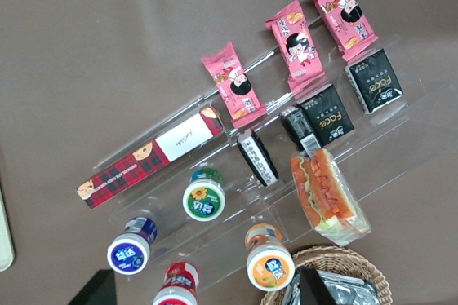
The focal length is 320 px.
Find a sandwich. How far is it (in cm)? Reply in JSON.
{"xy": [327, 198], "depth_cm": 35.1}
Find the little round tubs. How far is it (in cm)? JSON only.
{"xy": [204, 198], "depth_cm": 41.4}
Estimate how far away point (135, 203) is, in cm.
51.9
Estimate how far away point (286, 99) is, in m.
0.528
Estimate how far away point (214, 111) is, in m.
0.450
